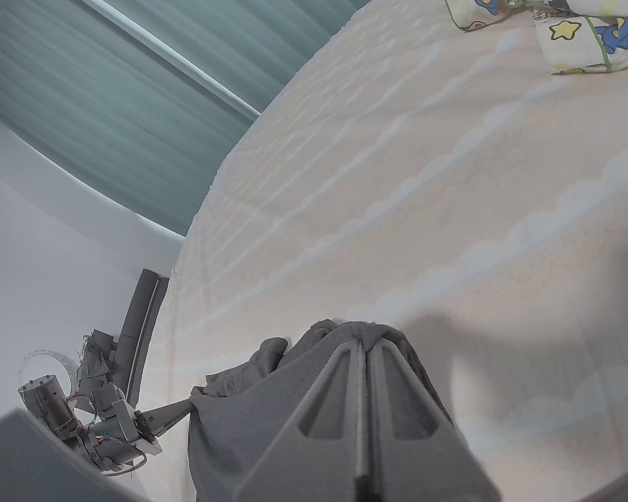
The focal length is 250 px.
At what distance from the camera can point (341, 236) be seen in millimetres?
209

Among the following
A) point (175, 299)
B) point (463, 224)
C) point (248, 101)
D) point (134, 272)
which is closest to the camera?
point (463, 224)

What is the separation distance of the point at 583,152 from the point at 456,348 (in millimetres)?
118

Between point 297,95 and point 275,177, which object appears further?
point 297,95

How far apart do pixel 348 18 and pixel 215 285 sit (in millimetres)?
1397

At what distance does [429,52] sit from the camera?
207mm

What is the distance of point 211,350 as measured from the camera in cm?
34.9

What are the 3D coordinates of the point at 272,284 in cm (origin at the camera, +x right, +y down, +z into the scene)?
(-4.5, 3.6, 27.5)

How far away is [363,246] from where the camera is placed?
0.604 ft

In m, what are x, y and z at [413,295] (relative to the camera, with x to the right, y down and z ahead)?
(0.055, 0.026, 0.135)

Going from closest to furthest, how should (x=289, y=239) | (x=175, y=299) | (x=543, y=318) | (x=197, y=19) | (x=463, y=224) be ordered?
(x=543, y=318) → (x=463, y=224) → (x=289, y=239) → (x=175, y=299) → (x=197, y=19)

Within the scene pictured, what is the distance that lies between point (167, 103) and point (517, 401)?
6.430 ft

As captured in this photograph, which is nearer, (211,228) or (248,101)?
(211,228)

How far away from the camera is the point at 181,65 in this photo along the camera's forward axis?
3.781 ft

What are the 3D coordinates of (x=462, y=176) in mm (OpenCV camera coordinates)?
(91, -45, 132)

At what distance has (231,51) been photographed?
3.679 ft

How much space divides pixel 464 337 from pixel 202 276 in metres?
0.55

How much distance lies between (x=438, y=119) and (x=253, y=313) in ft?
0.88

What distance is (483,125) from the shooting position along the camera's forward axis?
12.8cm

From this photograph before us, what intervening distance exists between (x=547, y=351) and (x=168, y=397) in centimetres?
60.6

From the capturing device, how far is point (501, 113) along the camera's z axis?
11.7 cm

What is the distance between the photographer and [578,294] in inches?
2.64

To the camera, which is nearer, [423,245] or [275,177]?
[423,245]
